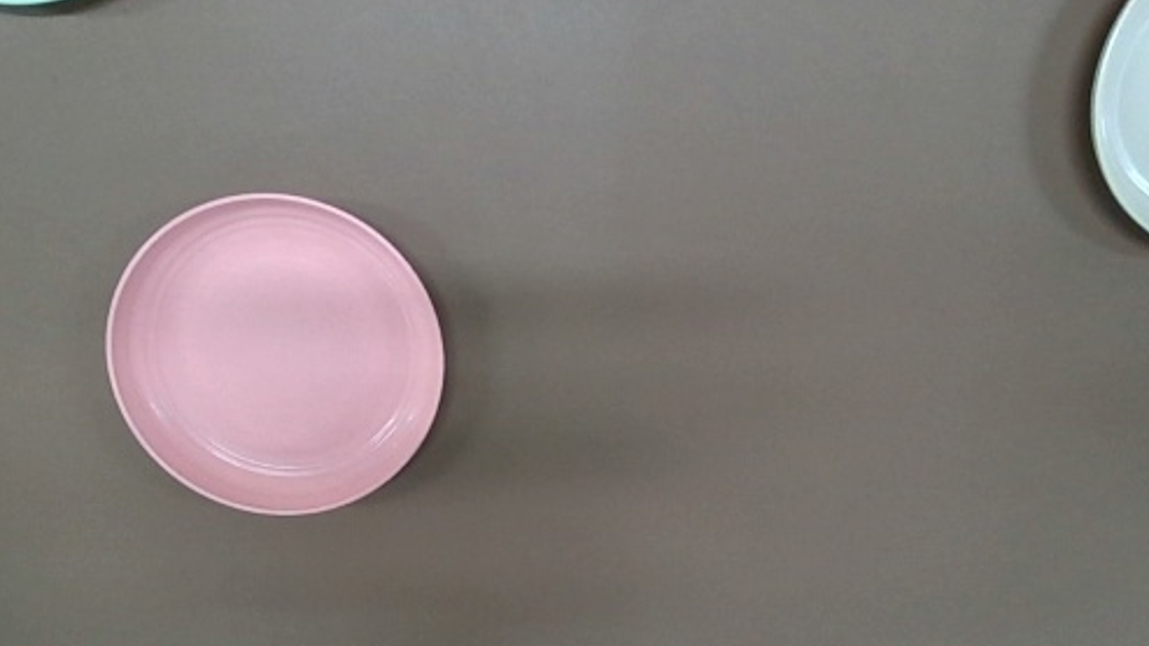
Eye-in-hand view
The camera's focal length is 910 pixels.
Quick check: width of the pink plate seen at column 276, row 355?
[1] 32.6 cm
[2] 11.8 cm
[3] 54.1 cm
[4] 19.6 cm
[4]

